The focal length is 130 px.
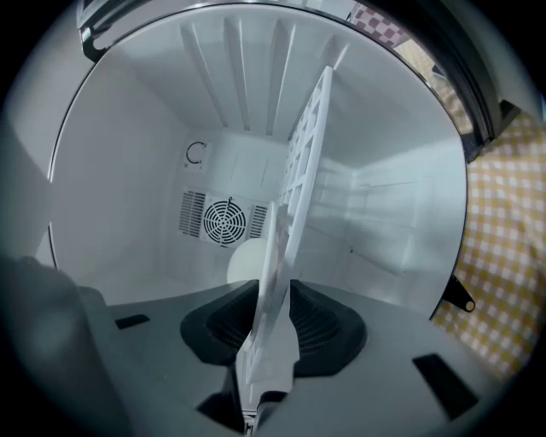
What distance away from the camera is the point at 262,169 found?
0.762ft

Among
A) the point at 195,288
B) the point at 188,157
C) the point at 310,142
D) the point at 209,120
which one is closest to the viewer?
the point at 310,142

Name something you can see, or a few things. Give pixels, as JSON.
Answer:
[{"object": "plate", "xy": [270, 269]}, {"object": "fridge", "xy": [128, 171]}]

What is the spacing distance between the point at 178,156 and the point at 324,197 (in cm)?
30.6

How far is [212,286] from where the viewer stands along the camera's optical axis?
25.1 centimetres

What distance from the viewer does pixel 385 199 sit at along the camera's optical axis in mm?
173

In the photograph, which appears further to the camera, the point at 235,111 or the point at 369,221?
the point at 369,221

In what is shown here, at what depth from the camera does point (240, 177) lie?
0.758 feet

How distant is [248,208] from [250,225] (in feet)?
0.10

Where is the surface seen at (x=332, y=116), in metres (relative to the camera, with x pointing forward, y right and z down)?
(0.126, 0.073, -0.126)

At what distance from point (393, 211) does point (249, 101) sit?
257mm

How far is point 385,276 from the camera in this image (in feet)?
0.48

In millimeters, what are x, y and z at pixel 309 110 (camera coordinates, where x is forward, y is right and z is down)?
(120, 42, -125)

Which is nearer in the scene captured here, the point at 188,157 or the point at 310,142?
the point at 310,142

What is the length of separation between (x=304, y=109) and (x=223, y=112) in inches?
4.80

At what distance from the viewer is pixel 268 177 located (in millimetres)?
235

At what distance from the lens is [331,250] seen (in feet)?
0.86

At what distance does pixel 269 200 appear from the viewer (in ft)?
0.79
